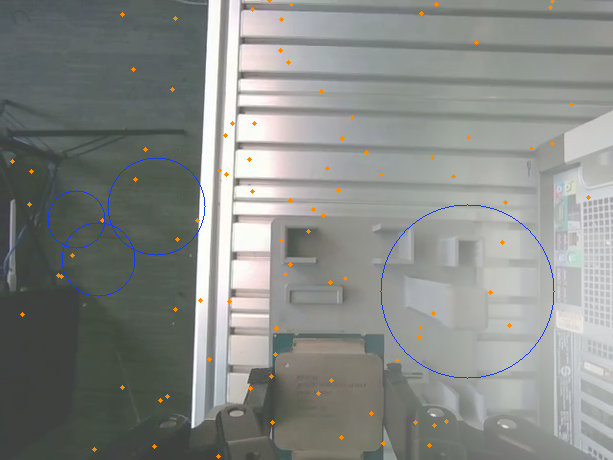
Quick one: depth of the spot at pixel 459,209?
41.1 cm.

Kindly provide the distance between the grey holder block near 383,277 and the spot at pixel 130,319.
109.2 cm.

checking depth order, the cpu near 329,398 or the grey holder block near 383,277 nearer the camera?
The cpu.

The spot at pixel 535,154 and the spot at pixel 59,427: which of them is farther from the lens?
The spot at pixel 59,427.

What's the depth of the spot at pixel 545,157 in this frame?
38.6 cm.

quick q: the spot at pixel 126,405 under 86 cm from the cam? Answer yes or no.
No.

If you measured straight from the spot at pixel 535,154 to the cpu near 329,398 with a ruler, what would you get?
38.0 cm.

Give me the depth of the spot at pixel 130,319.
124.3 cm.

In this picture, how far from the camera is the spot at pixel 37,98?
130.3 cm.

